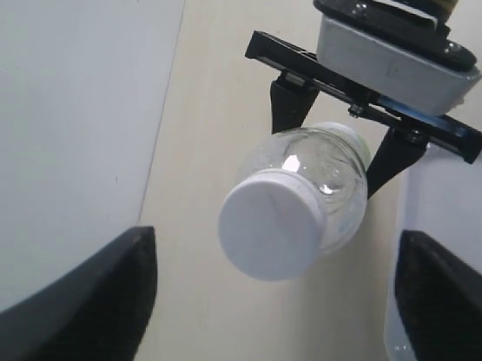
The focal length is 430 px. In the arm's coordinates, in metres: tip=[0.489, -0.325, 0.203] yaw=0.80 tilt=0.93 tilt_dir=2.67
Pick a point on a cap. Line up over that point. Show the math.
Cap: pixel (270, 229)
Where the gripper would land: (396, 342)
Gap right in the picture ~ -0.012 m
Gap up in the picture ~ 0.016 m
Picture right, in the arm's axes = (cos(yaw), sin(yaw)) = (cos(0.80), sin(0.80)) = (0.697, 0.717)
Picture up, in the arm's axes = (-sin(yaw), cos(yaw)) = (-0.717, 0.697)
Move = gap right * picture right + gap up * picture up = -0.012 * (0.697, 0.717) + 0.016 * (-0.717, 0.697) = (-0.020, 0.003) m
New position = tip + move = (0.489, -0.325) + (-0.020, 0.003) = (0.469, -0.322) m
Distance to move = sqrt((-0.020)**2 + 0.003**2) = 0.02022 m
Already lined up (within 0.02 m)? 0.02022 >= 0.02, so no
